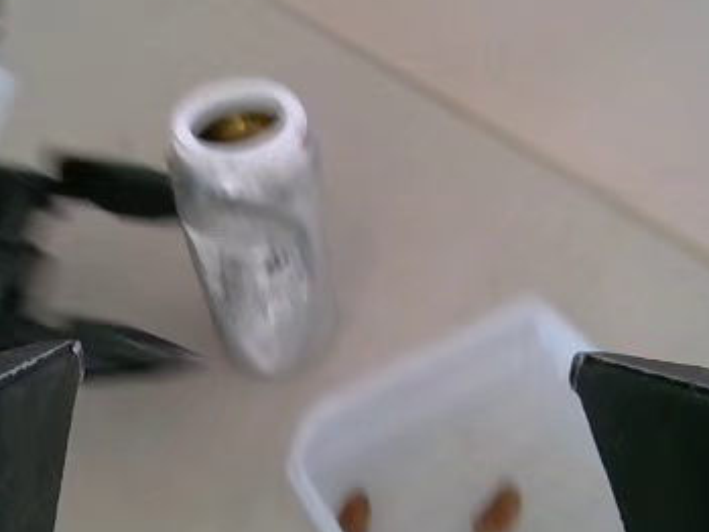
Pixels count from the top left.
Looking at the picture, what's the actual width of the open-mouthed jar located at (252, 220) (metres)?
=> About 0.047m across.
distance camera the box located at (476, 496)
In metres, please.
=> Roughly 0.276m.
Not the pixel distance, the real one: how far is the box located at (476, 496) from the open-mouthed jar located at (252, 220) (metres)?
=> 0.121m or so.
